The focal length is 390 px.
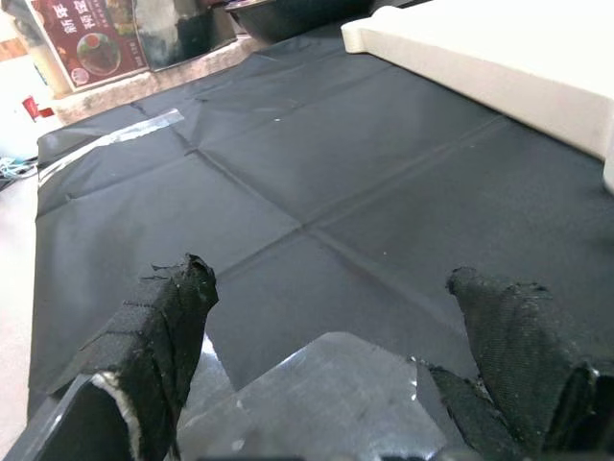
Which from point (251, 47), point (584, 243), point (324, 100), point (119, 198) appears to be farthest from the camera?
point (251, 47)

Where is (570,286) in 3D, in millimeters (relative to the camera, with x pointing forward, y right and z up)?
(143, 94, -21)

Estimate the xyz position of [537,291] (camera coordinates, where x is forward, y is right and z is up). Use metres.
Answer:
(0.076, 0.044, -0.012)

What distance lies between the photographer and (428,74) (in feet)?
1.221

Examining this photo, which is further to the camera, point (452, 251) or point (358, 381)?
point (452, 251)

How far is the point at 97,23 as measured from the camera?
0.852 m

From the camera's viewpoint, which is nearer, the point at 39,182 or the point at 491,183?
the point at 491,183

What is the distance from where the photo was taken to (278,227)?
0.219 metres

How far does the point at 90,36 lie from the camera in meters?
0.857

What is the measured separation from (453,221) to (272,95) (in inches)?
12.66

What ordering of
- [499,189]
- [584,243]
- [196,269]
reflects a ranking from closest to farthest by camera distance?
[196,269], [584,243], [499,189]

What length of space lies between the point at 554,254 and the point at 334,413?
10.8 cm

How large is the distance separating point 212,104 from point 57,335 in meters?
0.355

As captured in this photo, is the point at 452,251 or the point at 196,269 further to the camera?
the point at 452,251

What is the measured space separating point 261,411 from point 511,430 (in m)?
0.078

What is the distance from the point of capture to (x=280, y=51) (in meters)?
0.672

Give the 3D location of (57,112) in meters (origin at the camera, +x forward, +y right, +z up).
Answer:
(0.850, -0.558, 0.255)

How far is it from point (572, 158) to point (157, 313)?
22.4 centimetres

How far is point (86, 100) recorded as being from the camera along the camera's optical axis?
871 mm

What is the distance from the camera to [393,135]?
11.28 inches

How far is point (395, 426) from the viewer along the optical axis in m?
0.114

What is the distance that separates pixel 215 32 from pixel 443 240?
3.303ft

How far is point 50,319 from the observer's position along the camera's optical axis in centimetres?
19.6
